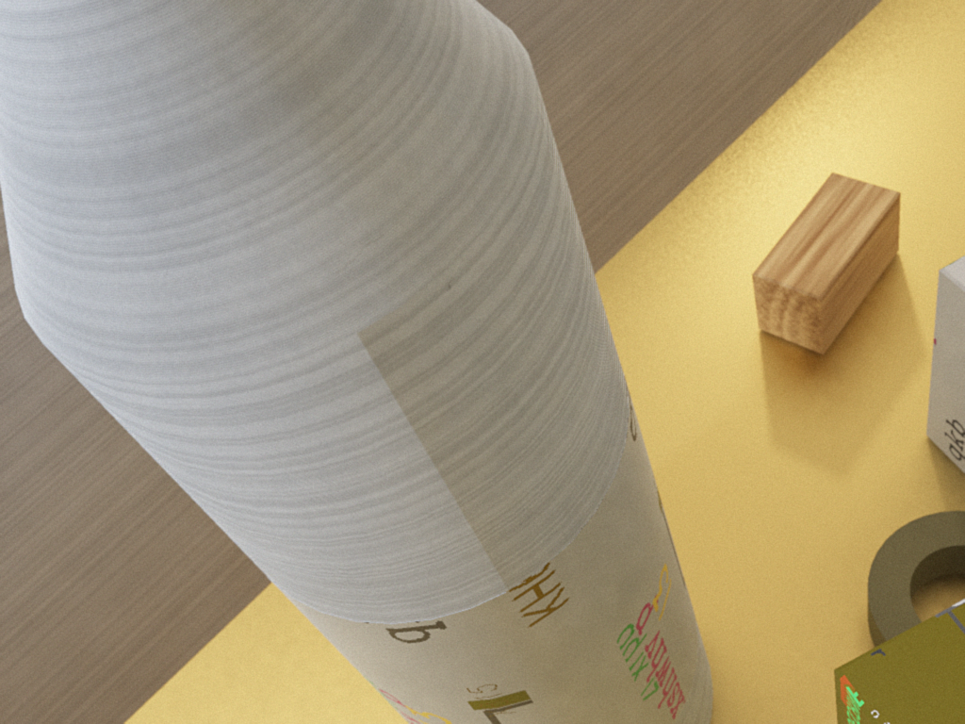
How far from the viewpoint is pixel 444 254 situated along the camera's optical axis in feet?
0.46

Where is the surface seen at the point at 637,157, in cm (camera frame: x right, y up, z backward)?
(12.3, 16.2, -83.8)

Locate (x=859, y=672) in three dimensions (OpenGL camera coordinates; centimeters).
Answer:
(6.3, -5.2, -17.6)

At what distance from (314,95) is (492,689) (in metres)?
0.14

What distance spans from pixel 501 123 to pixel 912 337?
0.29 metres

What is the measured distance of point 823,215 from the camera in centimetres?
39.0

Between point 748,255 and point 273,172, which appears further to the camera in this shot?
point 748,255

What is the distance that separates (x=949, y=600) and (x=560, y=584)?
7.10 inches

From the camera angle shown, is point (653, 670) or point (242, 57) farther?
point (653, 670)

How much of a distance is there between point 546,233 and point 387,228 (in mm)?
32

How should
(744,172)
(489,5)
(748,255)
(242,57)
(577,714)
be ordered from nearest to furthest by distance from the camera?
(242,57), (577,714), (748,255), (744,172), (489,5)

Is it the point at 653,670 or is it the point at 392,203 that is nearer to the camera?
the point at 392,203

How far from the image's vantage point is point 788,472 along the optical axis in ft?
1.21

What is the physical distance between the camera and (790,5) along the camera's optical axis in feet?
2.90

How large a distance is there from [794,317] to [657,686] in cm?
17.1

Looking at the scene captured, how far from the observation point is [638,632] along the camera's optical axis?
0.792ft

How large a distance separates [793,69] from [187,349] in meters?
0.89

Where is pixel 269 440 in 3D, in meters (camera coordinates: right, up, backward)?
(-0.030, -0.011, -0.151)

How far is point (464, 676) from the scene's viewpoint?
0.22 metres

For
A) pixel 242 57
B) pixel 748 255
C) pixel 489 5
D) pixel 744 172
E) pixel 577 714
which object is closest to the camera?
pixel 242 57

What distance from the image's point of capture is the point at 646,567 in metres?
0.23

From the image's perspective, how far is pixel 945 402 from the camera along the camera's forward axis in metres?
0.34

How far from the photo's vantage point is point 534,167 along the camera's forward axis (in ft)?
0.50
